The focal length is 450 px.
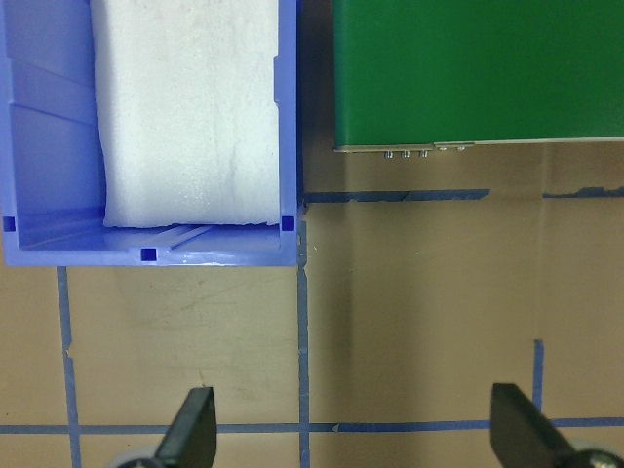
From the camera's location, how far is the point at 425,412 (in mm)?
466

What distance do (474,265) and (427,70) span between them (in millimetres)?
196

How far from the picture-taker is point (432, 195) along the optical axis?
43.8 cm

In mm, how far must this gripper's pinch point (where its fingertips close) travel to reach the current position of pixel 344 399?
325

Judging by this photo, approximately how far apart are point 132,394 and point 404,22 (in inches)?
17.15

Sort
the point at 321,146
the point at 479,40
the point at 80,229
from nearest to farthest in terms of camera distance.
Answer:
the point at 479,40 → the point at 80,229 → the point at 321,146

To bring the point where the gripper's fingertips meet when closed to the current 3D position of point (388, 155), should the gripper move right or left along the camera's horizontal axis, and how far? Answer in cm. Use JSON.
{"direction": "right", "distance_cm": 5.0}

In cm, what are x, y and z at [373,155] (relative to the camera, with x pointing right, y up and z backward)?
(5.5, 7.5, -43.4)

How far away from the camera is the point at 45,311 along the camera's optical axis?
1.493 feet

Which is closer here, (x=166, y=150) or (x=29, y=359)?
(x=166, y=150)

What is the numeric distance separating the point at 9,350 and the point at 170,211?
236mm

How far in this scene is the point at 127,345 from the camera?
1.506 ft

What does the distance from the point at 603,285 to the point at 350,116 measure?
309 millimetres

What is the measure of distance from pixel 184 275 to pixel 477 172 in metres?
0.304

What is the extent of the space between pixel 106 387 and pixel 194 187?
23.4 centimetres

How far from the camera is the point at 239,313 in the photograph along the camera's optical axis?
454mm

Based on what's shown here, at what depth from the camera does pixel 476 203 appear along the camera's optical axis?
1.439ft

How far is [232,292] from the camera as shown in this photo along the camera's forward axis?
17.78 inches

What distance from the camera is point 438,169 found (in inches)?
17.12

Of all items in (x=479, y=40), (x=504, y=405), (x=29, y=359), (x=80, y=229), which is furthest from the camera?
(x=29, y=359)

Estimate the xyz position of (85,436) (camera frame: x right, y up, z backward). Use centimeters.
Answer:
(-24.2, -21.3, -47.1)

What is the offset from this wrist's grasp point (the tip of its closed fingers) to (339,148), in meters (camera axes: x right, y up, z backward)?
(0.007, 0.128, -0.208)

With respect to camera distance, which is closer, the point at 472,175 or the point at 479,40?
the point at 479,40

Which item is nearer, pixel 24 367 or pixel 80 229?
pixel 80 229

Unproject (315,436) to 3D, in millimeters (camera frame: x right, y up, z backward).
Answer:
(-1, -212, -470)

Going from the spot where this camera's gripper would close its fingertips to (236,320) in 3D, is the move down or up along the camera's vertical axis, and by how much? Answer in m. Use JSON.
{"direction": "down", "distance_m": 0.029}

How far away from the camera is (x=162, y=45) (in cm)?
39.4
